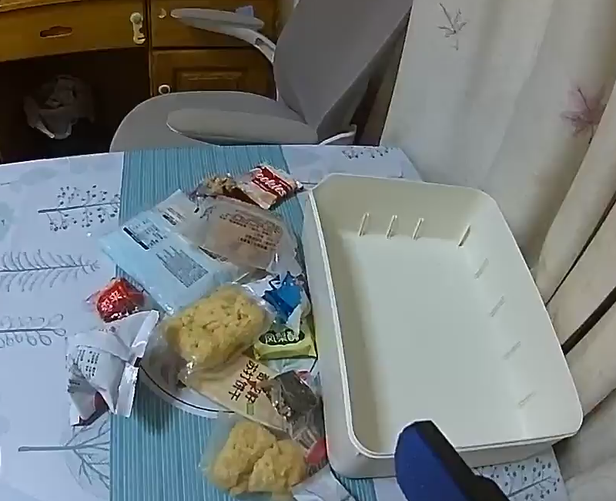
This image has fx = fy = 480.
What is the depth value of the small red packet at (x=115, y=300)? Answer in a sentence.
The small red packet at (x=115, y=300) lies at roughly 41.7 cm from the camera.
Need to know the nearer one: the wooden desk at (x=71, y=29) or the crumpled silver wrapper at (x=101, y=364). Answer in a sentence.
Depth-wise, of the wooden desk at (x=71, y=29) and the crumpled silver wrapper at (x=101, y=364), the nearer is the crumpled silver wrapper.
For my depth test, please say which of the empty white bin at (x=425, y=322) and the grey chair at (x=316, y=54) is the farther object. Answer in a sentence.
Comparing the empty white bin at (x=425, y=322) with the grey chair at (x=316, y=54), the object at greater depth is the grey chair.
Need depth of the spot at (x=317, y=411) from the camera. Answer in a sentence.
The z-distance from the camera to the spot at (x=317, y=411) is 38.9 cm.
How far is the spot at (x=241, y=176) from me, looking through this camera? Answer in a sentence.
Relative to the camera, the spot at (x=241, y=176) sits at a depth of 59.4 cm.
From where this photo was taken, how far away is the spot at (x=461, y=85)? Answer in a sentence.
The distance from the camera to the spot at (x=461, y=85) is 59.0 cm.
